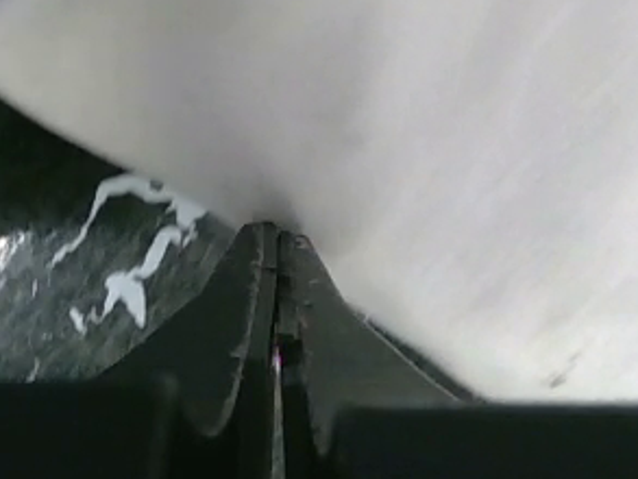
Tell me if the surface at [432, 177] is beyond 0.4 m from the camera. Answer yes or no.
no
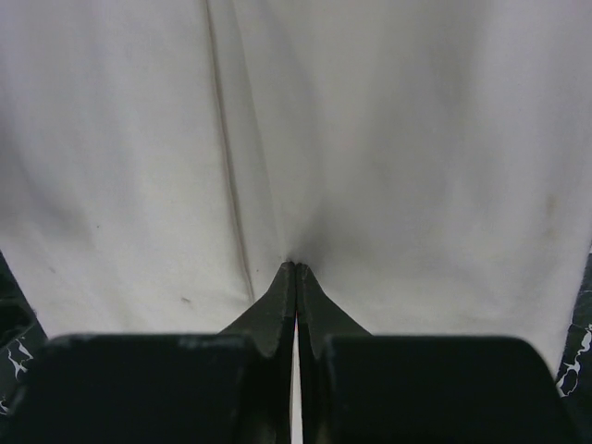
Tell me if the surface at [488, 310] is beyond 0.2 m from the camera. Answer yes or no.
no
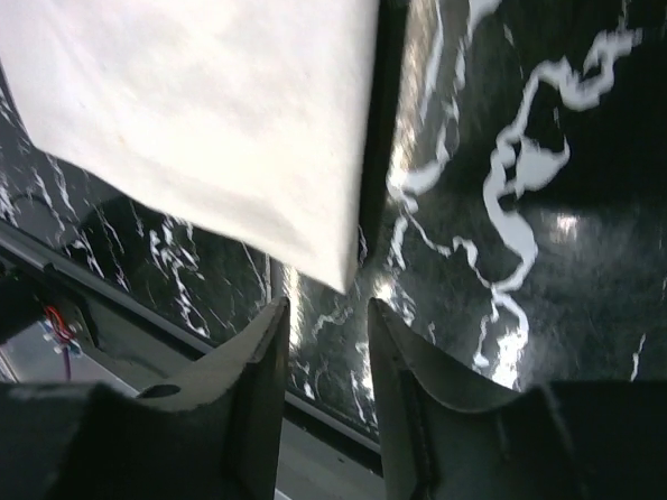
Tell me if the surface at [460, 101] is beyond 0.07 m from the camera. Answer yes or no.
yes
